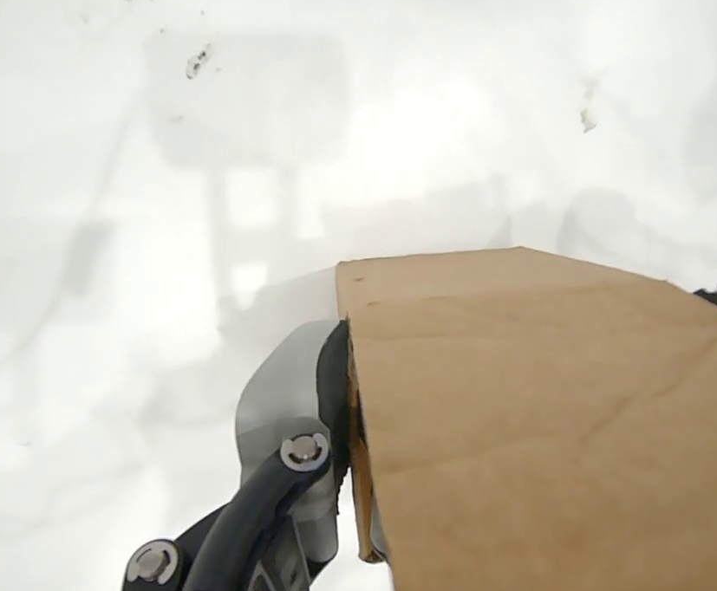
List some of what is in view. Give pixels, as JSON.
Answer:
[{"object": "cardboard", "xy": [593, 457]}]

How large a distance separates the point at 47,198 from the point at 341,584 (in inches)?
9.10

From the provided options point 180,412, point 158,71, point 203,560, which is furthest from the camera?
point 180,412

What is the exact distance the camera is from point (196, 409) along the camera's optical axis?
0.173 metres

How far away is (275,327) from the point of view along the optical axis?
0.176 meters

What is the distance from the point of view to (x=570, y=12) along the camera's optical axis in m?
0.182

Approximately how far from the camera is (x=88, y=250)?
0.153 metres

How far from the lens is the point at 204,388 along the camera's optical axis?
6.78 inches

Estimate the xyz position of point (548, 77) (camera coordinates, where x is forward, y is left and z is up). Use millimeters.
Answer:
(185, -79, 90)

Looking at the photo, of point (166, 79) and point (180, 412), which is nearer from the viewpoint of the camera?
point (166, 79)

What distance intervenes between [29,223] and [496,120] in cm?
18.4

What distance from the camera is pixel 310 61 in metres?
0.161

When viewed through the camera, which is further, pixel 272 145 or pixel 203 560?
pixel 272 145

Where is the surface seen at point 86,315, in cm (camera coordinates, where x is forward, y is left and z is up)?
(15.6, 10.5, -0.7)

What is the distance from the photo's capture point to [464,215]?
0.615ft

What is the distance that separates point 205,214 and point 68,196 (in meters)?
0.047

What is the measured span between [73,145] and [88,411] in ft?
0.332

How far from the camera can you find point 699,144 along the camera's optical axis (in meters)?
0.211
